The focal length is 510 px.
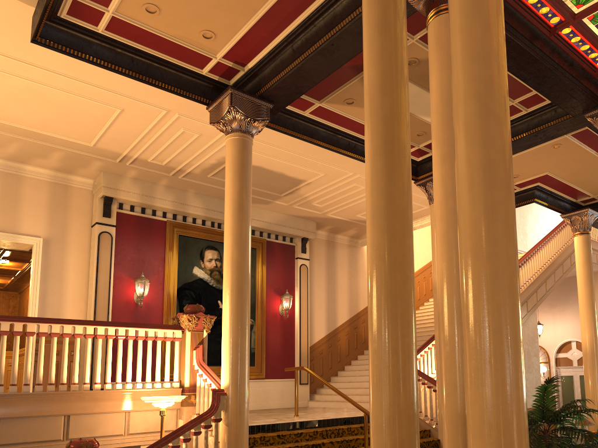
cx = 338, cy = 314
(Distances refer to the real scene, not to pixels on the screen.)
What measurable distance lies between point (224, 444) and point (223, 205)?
22.6ft

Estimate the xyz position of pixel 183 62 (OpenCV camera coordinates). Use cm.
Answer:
(-201, -320, 644)

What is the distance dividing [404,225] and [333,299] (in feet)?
34.8

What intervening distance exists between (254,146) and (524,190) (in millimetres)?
5904

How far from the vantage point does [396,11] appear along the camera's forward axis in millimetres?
3891

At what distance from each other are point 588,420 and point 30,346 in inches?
422

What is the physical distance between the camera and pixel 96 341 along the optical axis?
9724mm

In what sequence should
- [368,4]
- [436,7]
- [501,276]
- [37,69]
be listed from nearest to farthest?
[501,276] < [368,4] < [436,7] < [37,69]

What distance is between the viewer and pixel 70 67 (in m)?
6.67

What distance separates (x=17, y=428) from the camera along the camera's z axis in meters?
5.85

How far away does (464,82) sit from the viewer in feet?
10.4

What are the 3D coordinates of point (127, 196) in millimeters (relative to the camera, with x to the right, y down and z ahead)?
(-4272, -2364, 10153)

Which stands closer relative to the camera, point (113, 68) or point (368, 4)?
point (368, 4)

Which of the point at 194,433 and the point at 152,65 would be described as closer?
the point at 194,433

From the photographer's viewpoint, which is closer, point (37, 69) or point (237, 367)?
point (237, 367)

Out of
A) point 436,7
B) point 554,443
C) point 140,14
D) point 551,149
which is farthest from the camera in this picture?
point 551,149

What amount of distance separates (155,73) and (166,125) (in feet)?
6.03

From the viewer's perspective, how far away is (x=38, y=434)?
235 inches

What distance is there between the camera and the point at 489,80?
10.2 feet

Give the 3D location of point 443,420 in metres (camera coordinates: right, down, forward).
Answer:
(0.86, 0.87, 4.13)

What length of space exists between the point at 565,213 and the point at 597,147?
9.19ft

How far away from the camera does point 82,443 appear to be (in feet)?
16.6

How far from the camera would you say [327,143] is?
8229 mm
